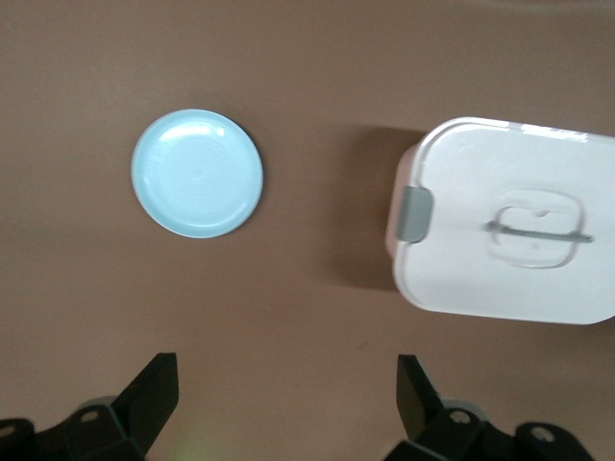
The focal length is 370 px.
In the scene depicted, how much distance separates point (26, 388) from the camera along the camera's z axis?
0.608m

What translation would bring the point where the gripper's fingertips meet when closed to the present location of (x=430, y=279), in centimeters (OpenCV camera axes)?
(15.8, -0.8, 29.2)

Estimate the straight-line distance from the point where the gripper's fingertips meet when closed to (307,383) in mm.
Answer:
522

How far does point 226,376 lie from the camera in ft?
2.074

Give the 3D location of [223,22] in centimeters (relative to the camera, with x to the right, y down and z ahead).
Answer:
(-12.2, -29.8, 51.9)

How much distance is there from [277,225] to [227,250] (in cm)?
8.8

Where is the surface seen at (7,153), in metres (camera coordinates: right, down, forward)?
(-0.437, -0.117, 0.532)

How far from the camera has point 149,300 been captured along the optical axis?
1.948 feet

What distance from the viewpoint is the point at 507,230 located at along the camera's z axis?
1.478ft

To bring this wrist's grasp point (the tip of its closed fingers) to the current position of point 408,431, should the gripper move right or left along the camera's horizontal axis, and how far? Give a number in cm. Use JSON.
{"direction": "right", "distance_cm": 4.5}

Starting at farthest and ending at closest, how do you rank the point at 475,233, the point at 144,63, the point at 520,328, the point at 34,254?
the point at 520,328 → the point at 34,254 → the point at 144,63 → the point at 475,233

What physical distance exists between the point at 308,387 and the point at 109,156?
1.621ft

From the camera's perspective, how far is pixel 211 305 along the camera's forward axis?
0.604m

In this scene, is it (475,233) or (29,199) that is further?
(29,199)

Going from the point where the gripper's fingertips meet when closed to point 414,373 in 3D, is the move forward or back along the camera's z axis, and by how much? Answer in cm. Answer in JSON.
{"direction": "back", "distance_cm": 3.2}

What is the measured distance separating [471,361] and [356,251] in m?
0.299

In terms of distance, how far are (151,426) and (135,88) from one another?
20.61 inches

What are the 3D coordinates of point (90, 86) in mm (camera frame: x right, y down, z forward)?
(-311, -209, 523)

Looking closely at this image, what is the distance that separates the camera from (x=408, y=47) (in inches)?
21.49

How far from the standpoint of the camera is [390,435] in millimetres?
684

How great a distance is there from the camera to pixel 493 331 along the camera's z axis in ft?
2.146

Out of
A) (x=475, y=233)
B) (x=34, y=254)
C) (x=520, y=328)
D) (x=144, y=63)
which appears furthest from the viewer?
(x=520, y=328)

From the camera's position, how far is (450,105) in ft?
1.862

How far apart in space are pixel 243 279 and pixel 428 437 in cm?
52.3

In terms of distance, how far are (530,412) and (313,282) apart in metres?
0.492

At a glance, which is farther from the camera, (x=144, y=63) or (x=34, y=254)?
(x=34, y=254)

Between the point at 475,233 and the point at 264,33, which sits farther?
the point at 264,33
